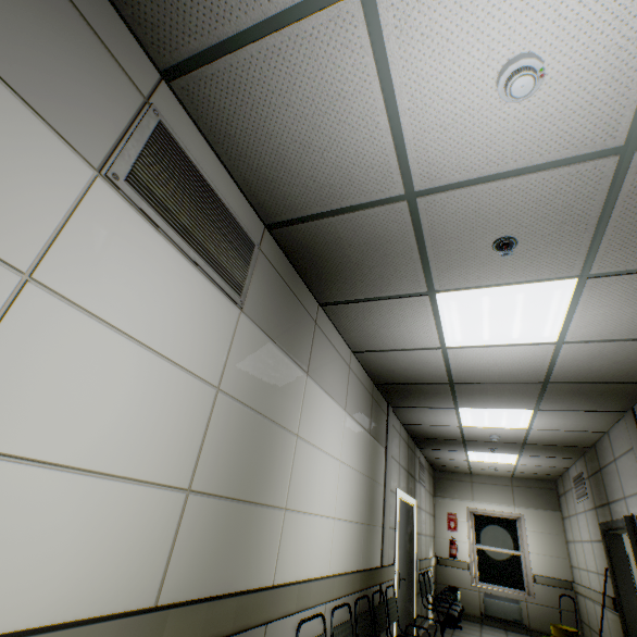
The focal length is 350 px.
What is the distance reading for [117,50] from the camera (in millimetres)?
1466

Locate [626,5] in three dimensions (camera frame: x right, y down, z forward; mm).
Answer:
(1081, -1096, 1255)

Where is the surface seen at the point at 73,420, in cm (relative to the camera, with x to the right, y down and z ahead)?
(-84, 35, 117)

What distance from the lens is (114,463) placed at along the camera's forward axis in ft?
4.23

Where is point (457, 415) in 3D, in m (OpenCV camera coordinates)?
(2.18, 1.54, 5.50)

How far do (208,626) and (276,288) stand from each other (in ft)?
6.27

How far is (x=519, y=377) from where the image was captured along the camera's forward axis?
3.97 m

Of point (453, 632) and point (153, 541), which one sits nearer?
point (153, 541)

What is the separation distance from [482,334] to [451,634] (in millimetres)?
7088

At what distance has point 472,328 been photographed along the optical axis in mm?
3211

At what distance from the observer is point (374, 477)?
446 cm

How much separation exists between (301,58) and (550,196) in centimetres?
148

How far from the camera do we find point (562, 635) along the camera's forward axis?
5.76m

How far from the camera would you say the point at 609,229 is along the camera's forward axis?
207cm

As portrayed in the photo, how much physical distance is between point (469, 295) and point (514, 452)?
227 inches

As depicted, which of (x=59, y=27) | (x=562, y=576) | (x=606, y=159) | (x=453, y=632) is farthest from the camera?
(x=562, y=576)

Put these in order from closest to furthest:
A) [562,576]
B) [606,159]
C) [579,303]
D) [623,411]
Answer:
[606,159] → [579,303] → [623,411] → [562,576]

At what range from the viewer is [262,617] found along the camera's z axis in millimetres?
1961

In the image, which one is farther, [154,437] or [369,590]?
[369,590]

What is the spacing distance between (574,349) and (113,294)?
12.3 feet

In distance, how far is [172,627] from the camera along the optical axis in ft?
4.59

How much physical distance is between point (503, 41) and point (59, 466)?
223cm

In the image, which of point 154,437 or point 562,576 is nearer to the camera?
point 154,437
